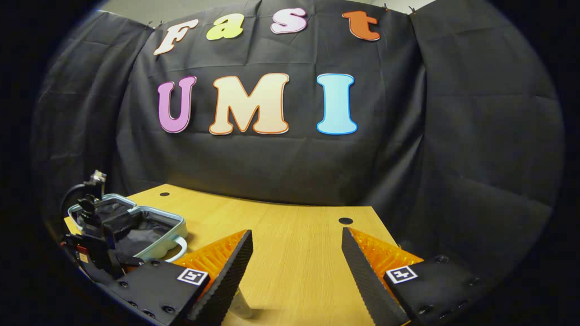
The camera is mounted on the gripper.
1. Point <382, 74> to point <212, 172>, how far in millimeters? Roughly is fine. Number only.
977
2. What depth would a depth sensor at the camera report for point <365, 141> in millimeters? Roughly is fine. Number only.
718
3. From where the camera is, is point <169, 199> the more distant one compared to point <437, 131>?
Yes
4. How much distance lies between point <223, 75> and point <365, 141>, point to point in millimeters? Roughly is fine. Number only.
753
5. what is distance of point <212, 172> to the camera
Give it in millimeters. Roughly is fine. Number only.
807
